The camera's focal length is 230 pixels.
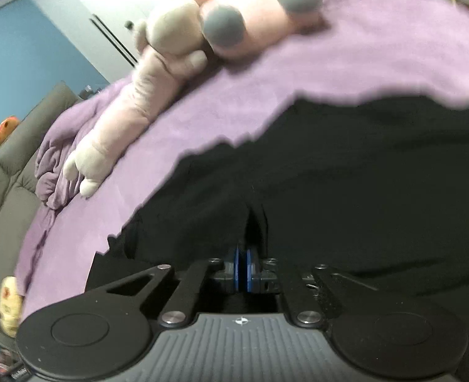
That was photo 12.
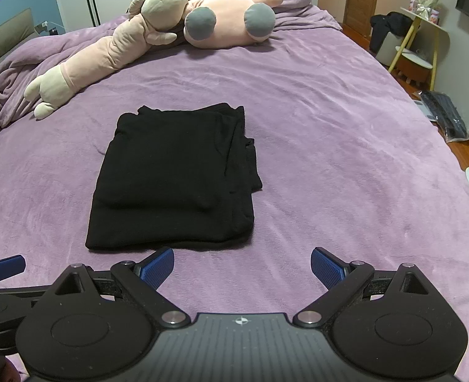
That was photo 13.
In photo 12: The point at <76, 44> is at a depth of one hundred sixty-one centimetres.
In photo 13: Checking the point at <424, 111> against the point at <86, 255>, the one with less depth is the point at <86, 255>.
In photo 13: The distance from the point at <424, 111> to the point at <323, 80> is one hundred fifty-two centimetres.
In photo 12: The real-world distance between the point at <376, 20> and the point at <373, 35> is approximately nine centimetres.
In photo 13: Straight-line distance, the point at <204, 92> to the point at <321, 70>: thirty centimetres.
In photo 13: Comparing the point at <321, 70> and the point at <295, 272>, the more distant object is the point at <321, 70>.
